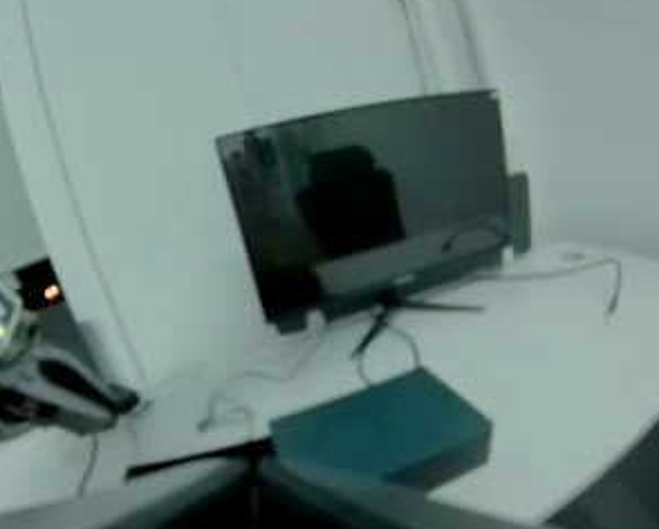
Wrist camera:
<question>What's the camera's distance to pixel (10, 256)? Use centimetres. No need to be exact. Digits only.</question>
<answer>74</answer>
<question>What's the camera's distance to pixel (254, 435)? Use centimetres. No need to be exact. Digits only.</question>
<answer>49</answer>
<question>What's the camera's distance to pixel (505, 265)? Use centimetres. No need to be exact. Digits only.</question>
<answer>98</answer>
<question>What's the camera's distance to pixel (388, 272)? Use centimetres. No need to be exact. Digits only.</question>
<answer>72</answer>
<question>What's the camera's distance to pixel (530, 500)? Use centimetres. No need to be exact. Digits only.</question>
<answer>31</answer>
